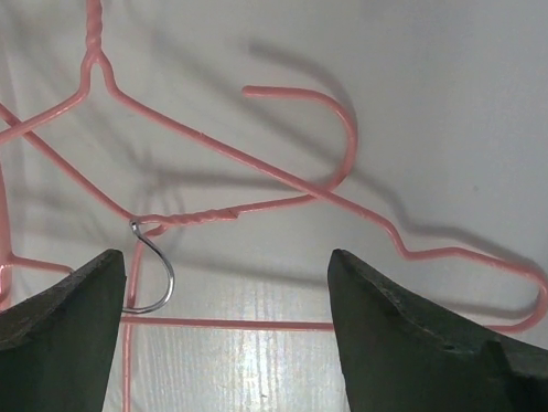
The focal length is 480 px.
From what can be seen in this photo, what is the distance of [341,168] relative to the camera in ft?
0.69

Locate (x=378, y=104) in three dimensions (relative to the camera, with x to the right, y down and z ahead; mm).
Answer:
(42, -41, 196)

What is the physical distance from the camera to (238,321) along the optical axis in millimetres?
254

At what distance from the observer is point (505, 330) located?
0.24 m

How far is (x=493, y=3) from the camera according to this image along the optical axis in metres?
0.18

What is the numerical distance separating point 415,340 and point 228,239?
154 millimetres

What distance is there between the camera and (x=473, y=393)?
65 millimetres

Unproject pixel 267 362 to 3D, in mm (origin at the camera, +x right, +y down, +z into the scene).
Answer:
(-4, 88, 268)

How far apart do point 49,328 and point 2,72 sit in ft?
0.53

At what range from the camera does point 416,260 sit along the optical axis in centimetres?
22.9

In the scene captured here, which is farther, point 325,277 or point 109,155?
point 325,277

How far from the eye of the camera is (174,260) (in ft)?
0.79

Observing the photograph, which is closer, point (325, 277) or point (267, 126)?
point (267, 126)

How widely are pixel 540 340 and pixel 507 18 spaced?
0.516ft

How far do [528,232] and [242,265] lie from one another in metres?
0.13

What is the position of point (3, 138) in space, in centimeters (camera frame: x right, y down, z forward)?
(-12.5, -3.1, 20.8)

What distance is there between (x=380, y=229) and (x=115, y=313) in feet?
0.43

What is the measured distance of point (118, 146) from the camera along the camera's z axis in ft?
0.70

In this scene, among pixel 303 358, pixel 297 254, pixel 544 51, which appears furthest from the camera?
pixel 303 358

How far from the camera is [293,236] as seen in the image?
0.748 feet

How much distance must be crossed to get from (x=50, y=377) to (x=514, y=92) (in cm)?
18.7

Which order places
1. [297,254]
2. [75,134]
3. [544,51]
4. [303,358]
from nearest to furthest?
1. [544,51]
2. [75,134]
3. [297,254]
4. [303,358]
